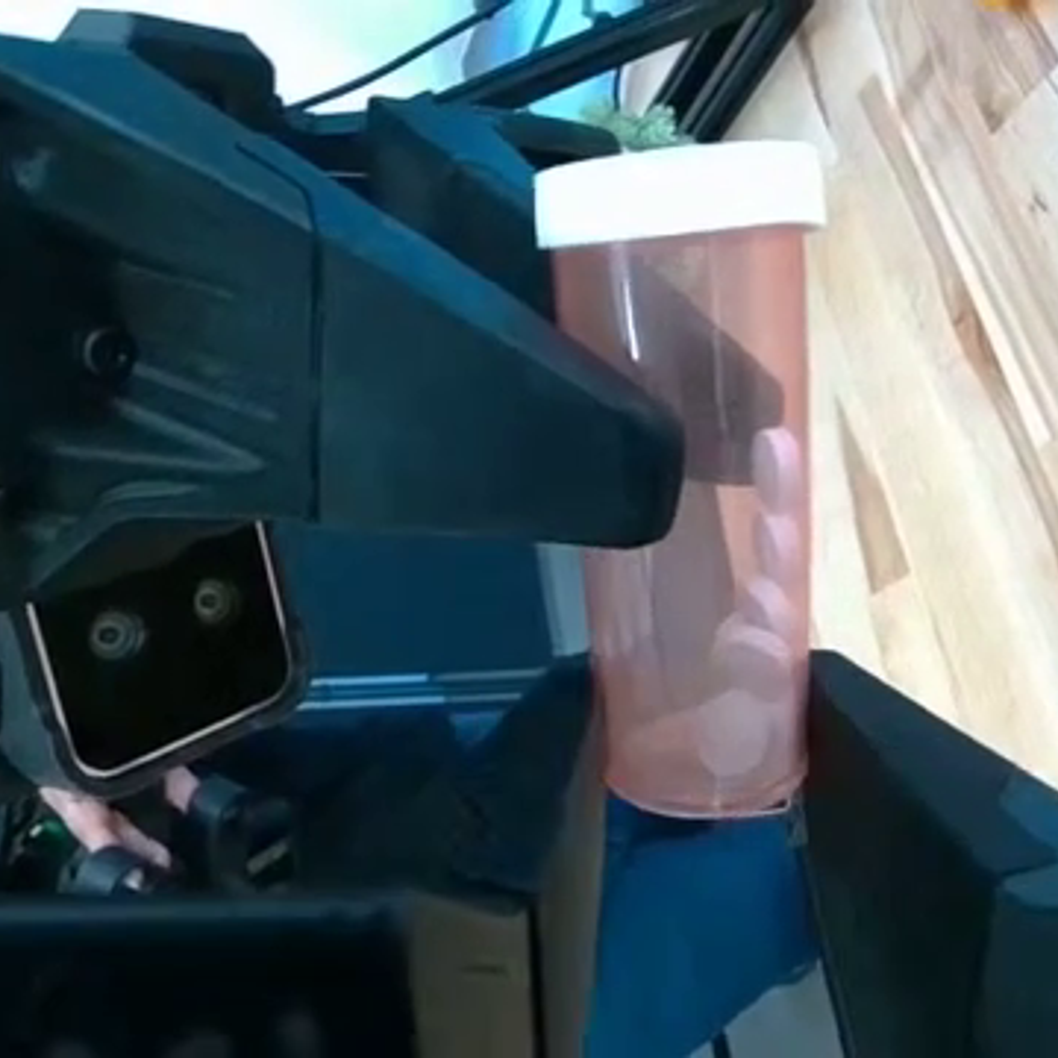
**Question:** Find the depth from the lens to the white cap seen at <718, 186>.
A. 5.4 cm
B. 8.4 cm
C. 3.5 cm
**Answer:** B

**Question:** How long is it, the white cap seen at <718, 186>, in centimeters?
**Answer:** 2.6 cm

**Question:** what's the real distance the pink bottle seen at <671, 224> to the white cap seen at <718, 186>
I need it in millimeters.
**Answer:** 5 mm

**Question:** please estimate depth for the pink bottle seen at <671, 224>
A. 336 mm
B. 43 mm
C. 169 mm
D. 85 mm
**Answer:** D

